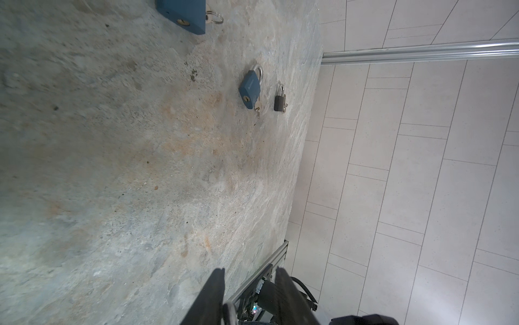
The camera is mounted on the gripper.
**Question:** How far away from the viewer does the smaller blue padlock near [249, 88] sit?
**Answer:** 25.8 cm

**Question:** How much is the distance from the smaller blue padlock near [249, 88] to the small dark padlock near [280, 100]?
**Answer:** 14.2 cm

